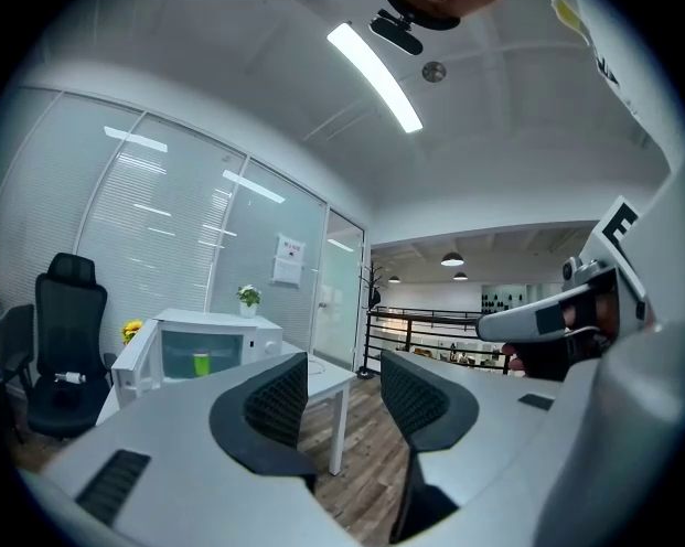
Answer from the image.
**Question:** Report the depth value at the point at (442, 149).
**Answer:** 7.3 ft

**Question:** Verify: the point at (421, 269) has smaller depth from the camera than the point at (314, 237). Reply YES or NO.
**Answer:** NO

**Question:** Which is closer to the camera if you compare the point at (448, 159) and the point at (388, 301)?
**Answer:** The point at (448, 159)

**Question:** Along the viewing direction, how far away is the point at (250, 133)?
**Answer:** 4.4 ft

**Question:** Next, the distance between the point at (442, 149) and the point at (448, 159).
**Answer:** 0.7 ft

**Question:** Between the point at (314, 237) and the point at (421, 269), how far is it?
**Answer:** 10.2 ft

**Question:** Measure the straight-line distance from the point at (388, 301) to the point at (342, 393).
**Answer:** 12.0 ft

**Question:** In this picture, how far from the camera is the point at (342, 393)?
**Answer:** 2.5 ft

